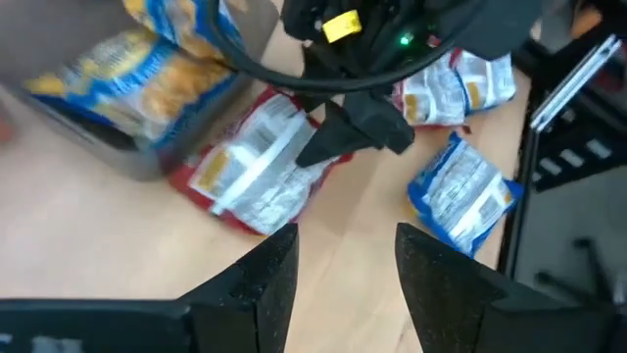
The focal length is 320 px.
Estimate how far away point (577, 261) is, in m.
1.549
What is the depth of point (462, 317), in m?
0.065
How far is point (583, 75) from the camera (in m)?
0.466
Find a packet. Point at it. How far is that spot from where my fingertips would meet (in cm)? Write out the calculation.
Where the fingertips would meet: pixel (345, 234), depth ~ 11.0 cm
Packet: pixel (462, 195), depth ~ 34.0 cm
Ahead = object depth - fingertip depth = 34.0 - 11.0 = 23.0 cm
Right of the fingertips ~ 14.8 cm
Down from the fingertips ~ -0.2 cm
Distance = sqrt(ahead**2 + right**2 + down**2) = sqrt(23.0**2 + 14.8**2 + (-0.2)**2) = 27.4 cm
